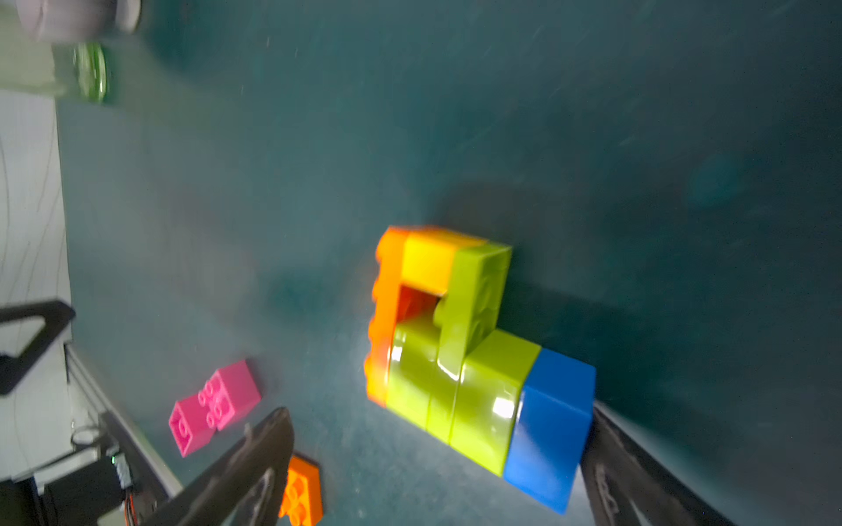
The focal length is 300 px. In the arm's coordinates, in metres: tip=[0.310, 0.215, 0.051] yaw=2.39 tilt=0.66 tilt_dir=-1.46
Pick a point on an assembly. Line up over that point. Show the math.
Assembly: at (469, 359)
Going straight down, the gripper lands at: (438, 417)
Error right in the image ≈ 0.011 m
Error up in the image ≈ 0.021 m
Image right, in the arm's axes = (cos(yaw), sin(yaw)) = (cos(2.39), sin(2.39)) = (-0.731, 0.683)
Image up, in the arm's axes = (-sin(yaw), cos(yaw)) = (-0.683, -0.731)
Move = error right * image right + error up * image up = 0.011 * (-0.731, 0.683) + 0.021 * (-0.683, -0.731) = (-0.022, -0.008) m
Target = tip + move = (0.310, 0.215) + (-0.022, -0.008) = (0.288, 0.207) m
Length of the move = sqrt((-0.022)^2 + (-0.008)^2) = 0.023 m
Lined up before the move (within 0.02 m)? 0.023 >= 0.02, so no
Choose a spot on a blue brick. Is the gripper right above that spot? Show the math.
Blue brick: at (551, 428)
Going straight down, the gripper lands at: (438, 417)
Error right in the image ≈ 0.035 m
Error up in the image ≈ 0.007 m (as if seen from straight overhead; perspective puts the point's pixel below the landing spot)
Image right, in the arm's axes = (cos(yaw), sin(yaw)) = (cos(2.39), sin(2.39)) = (-0.731, 0.683)
Image up, in the arm's axes = (-sin(yaw), cos(yaw)) = (-0.683, -0.731)
Move = error right * image right + error up * image up = 0.035 * (-0.731, 0.683) + 0.007 * (-0.683, -0.731) = (-0.030, 0.019) m
Target = tip + move = (0.310, 0.215) + (-0.030, 0.019) = (0.280, 0.234) m
Length of the move = sqrt((-0.030)^2 + 0.019^2) = 0.036 m
Lined up (within 0.02 m)? 0.036 >= 0.02, so no
